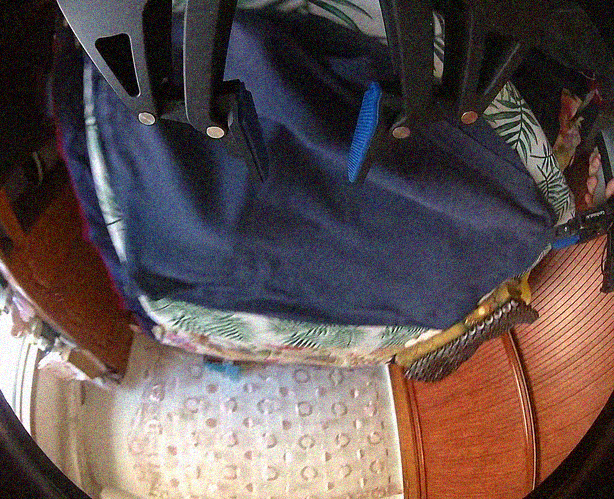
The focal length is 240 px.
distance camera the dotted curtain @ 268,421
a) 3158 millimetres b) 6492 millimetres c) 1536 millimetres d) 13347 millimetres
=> c
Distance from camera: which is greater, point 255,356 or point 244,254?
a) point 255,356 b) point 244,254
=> a
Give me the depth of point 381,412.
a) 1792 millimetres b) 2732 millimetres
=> a
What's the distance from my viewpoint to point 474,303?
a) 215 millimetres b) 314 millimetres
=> b
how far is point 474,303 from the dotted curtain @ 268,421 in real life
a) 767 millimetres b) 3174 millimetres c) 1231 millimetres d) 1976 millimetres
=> d
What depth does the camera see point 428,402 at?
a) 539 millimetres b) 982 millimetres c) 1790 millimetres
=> b
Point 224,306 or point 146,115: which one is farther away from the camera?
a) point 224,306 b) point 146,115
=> a
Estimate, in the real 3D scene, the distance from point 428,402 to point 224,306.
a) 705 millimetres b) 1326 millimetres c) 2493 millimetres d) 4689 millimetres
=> b
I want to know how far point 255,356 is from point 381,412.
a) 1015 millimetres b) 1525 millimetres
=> b
